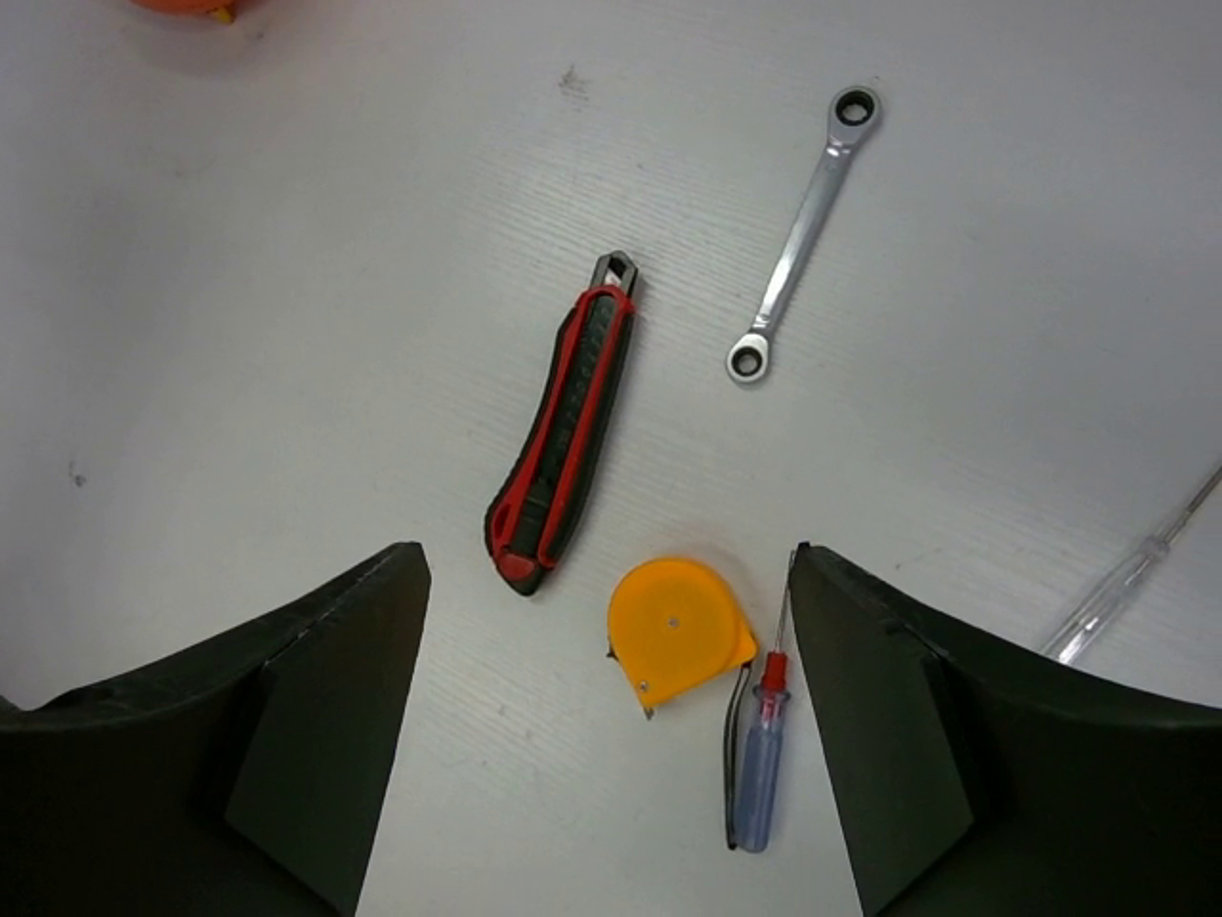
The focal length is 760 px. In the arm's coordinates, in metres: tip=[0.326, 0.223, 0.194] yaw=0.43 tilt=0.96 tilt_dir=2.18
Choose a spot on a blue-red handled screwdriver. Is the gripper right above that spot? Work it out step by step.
Blue-red handled screwdriver: at (758, 765)
Spot straight below the gripper: (720, 537)
Error right in the image: about 0.015 m
Error up in the image: about -0.094 m
Image right, in the arm's axes = (cos(yaw), sin(yaw)) = (cos(0.43), sin(0.43)) = (0.909, 0.417)
Image up, in the arm's axes = (-sin(yaw), cos(yaw)) = (-0.417, 0.909)
Move = error right * image right + error up * image up = 0.015 * (0.909, 0.417) + (-0.094) * (-0.417, 0.909) = (0.053, -0.079) m
Target = tip + move = (0.326, 0.223) + (0.053, -0.079) = (0.379, 0.144) m
Distance to move = sqrt(0.053^2 + (-0.079)^2) = 0.095 m
Lined up (within 0.02 m)? 0.095 >= 0.02, so no
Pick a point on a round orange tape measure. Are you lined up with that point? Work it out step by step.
Round orange tape measure: at (678, 631)
Spot straight below the gripper: (720, 537)
Error right in the image: about -0.016 m
Error up in the image: about -0.038 m
Image right, in the arm's axes = (cos(yaw), sin(yaw)) = (cos(0.43), sin(0.43)) = (0.909, 0.417)
Image up, in the arm's axes = (-sin(yaw), cos(yaw)) = (-0.417, 0.909)
Move = error right * image right + error up * image up = -0.016 * (0.909, 0.417) + (-0.038) * (-0.417, 0.909) = (0.001, -0.041) m
Target = tip + move = (0.326, 0.223) + (0.001, -0.041) = (0.327, 0.182) m
Distance to move = sqrt(0.001^2 + (-0.041)^2) = 0.041 m
Lined up (within 0.02 m)? 0.041 >= 0.02, so no
